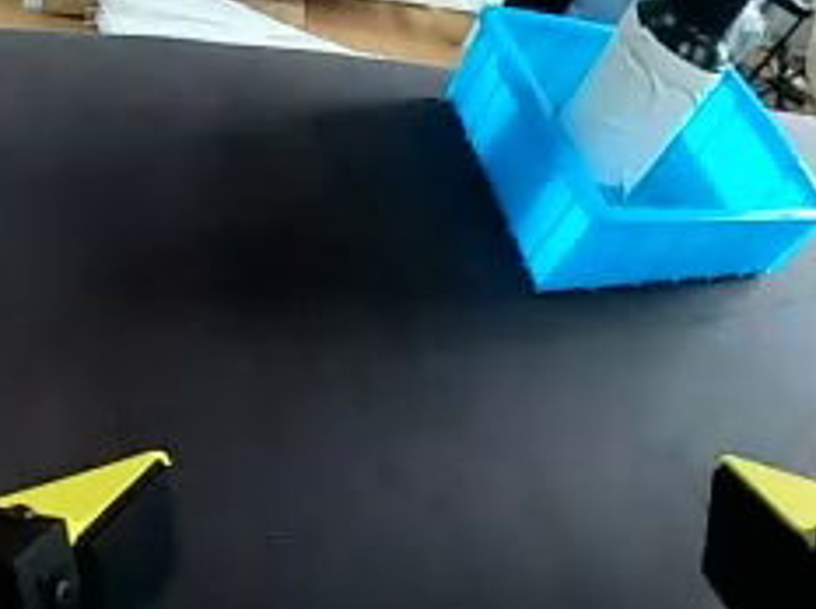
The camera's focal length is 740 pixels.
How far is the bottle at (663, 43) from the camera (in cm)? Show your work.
Physical size ≈ 5.8 cm
Edges: (628, 17), (715, 83)
Size in pixels = √((715 − 628)² + (83 − 17)²) = 109 px
Depth = focal length × physical size / size in pixels = 740 × 5.8 / 109 = 39.4 cm
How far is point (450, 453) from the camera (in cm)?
31.0
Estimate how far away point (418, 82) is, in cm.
47.9
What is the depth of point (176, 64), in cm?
40.2
